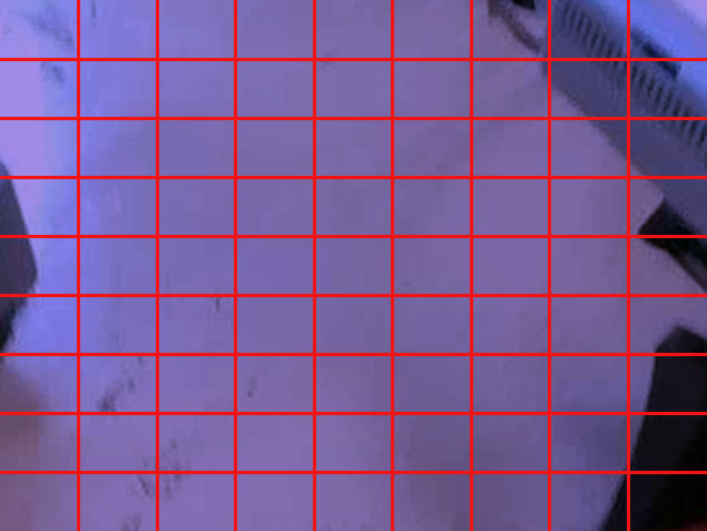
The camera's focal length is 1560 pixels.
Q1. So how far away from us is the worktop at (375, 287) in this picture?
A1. About 48.5 cm

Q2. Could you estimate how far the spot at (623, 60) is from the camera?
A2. About 31.7 cm

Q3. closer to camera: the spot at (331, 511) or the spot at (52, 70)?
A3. The spot at (331, 511)

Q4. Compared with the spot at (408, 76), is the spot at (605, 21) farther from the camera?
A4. Nope

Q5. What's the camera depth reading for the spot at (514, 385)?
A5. About 45.3 cm

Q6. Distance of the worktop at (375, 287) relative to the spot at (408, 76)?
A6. About 14.4 cm

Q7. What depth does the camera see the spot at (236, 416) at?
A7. About 42.1 cm

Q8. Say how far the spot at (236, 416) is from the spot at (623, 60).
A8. About 15.5 cm

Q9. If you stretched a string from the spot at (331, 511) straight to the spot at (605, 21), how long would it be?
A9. About 14.3 cm

